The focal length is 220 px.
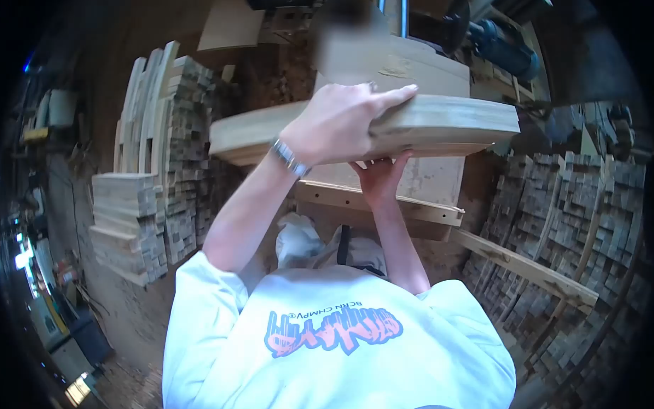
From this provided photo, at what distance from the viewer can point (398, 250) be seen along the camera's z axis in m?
0.397

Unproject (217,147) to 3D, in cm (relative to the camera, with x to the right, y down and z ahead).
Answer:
(-15.2, -8.0, 26.7)

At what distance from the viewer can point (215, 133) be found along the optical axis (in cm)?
26.7

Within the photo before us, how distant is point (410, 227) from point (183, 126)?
0.967 metres

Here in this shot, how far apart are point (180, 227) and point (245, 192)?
0.865 metres

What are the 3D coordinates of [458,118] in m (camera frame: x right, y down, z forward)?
(0.173, -0.114, 0.234)

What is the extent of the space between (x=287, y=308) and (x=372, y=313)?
134 millimetres

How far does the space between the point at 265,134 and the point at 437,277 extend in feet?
5.063

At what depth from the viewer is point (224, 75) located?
3.555 ft

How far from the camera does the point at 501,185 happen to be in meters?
1.033

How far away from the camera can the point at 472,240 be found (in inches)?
34.43

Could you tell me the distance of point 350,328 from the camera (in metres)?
0.249

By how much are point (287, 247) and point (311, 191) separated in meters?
0.292

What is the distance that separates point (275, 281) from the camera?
0.379 m

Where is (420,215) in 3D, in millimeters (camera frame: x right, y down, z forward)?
(243, 27, 531)

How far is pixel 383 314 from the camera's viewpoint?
0.917 ft

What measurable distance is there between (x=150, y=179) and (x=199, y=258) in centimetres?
63.5

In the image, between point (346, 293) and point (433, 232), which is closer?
point (346, 293)

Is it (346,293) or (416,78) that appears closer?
(346,293)

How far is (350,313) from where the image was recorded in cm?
28.6
